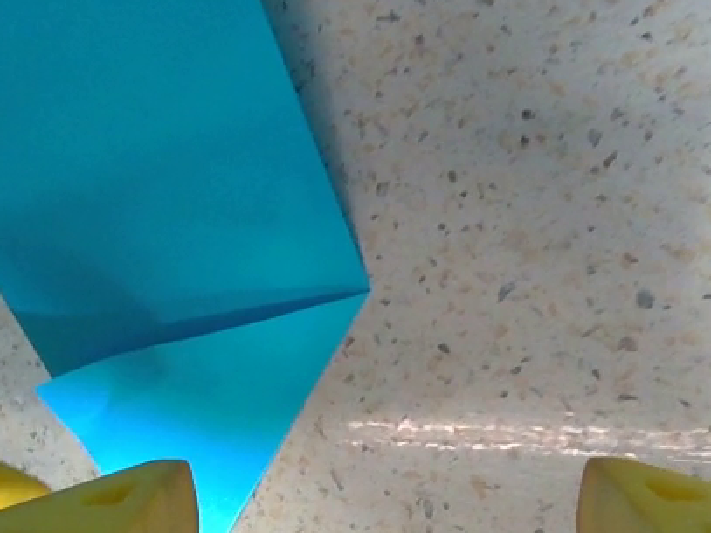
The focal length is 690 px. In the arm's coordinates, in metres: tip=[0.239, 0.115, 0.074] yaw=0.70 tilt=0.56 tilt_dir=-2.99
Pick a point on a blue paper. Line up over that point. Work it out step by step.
Blue paper: pixel (77, 67)
Where the gripper would land: (529, 347)
Offset right in the picture ≈ -0.097 m
Offset up in the picture ≈ 0.063 m
Picture right, in the arm's axes = (cos(yaw), sin(yaw)) = (cos(0.70), sin(0.70)) = (0.765, 0.644)
Picture up, in the arm's axes = (-sin(yaw), cos(yaw)) = (-0.644, 0.765)
Move = offset right × picture right + offset up × picture up = -0.097 × (0.765, 0.644) + 0.063 × (-0.644, 0.765) = (-0.115, -0.014) m
Goal = tip + move = (0.239, 0.115) + (-0.115, -0.014) = (0.124, 0.101) m
Length of the move = √((-0.115)² + (-0.014)²) = 0.116 m
Already lined up (within 0.02 m)? 0.116 ≥ 0.02, so no
